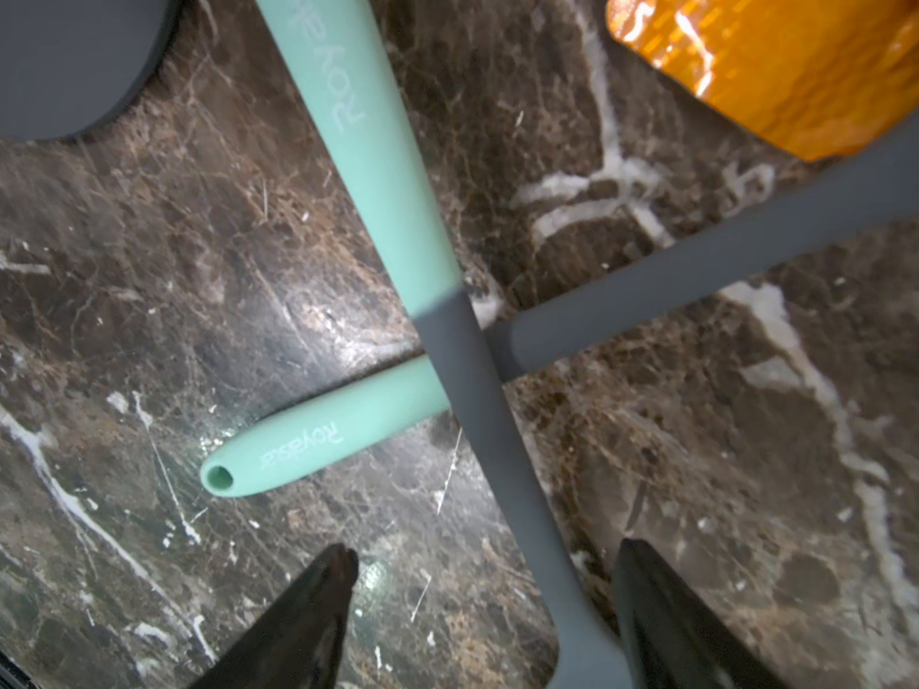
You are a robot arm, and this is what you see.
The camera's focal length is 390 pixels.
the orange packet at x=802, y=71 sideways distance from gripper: Right by 0.06 metres.
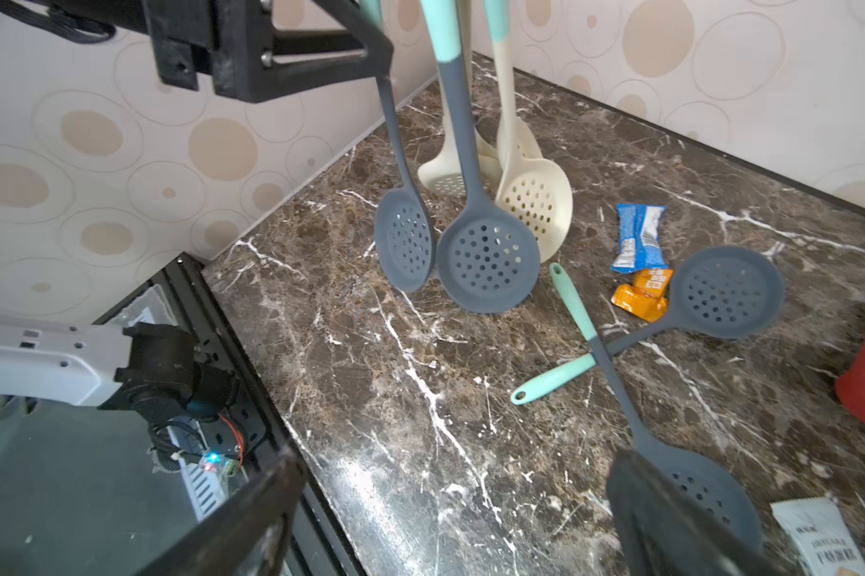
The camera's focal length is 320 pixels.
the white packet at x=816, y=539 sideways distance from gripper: Right by 0.32 metres.
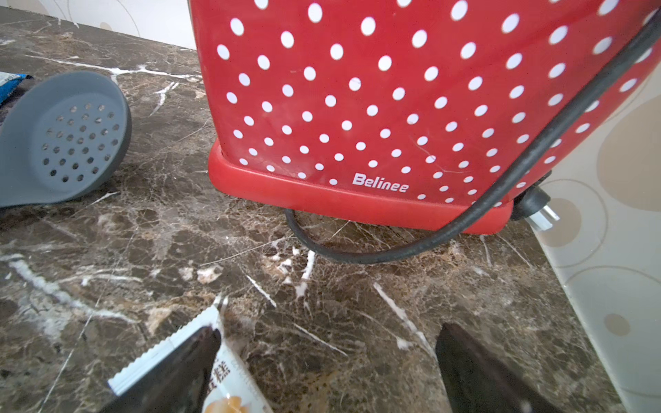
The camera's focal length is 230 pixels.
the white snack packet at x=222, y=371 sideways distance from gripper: Left by 0.06 metres.
